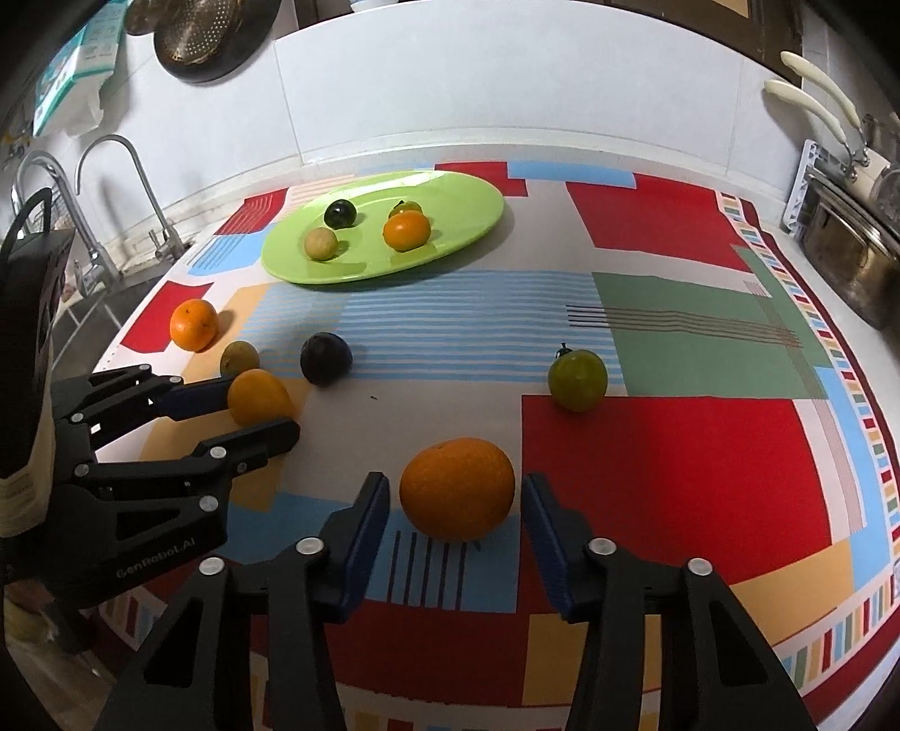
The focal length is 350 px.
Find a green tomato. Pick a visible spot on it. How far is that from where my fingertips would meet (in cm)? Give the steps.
Where the fingertips would meet: pixel (458, 482), depth ~ 12.9 cm
Green tomato: pixel (578, 378), depth ~ 14.2 cm
Forward = object depth - fingertip depth = 14.2 - 12.9 = 1.3 cm
Right of the fingertips ~ 5.2 cm
Down from the fingertips ~ -4.0 cm
Straight-line distance = sqrt(forward**2 + right**2 + down**2) = sqrt(1.3**2 + 5.2**2 + (-4.0)**2) = 6.7 cm
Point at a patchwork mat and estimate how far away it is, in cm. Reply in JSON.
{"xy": [664, 462], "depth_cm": 13.5}
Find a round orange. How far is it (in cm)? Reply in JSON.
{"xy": [457, 487], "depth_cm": 10.2}
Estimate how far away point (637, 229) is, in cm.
26.4
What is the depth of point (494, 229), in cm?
26.9
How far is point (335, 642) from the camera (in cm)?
10.0
